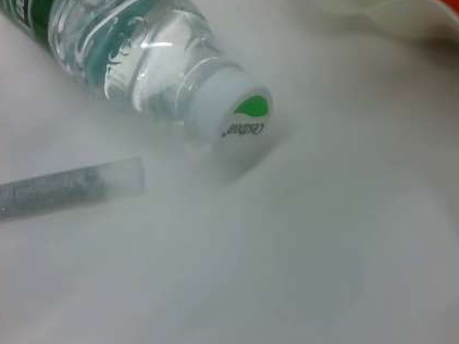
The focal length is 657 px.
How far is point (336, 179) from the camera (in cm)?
27.3
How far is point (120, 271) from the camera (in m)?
0.274
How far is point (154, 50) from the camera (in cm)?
27.2
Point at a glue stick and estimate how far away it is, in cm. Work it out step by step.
Location: (30, 195)
Edge pixels: (19, 179), (27, 217)
Apparent size = √((27 − 19)² + (217 − 179)²) = 39 px
True size ≈ 1.8 cm
Distance from the camera = focal length × true size ÷ apparent size = 657 × 1.8 ÷ 39 = 30.3 cm
